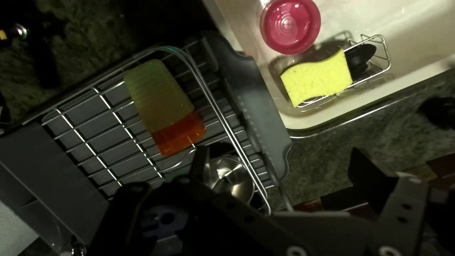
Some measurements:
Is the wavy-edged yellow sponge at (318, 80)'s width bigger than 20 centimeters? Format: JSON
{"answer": false}
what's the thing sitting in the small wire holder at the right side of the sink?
It's a yellow sponge.
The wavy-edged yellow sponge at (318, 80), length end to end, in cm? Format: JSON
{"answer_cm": 11.4}
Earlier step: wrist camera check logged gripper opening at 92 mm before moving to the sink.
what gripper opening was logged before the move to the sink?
92 mm
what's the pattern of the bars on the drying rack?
Evenly spaced parallel wires
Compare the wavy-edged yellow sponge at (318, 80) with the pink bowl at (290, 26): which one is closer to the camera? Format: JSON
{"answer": "wavy-edged yellow sponge"}
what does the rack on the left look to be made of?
The rack looks like it's made of metal wire.
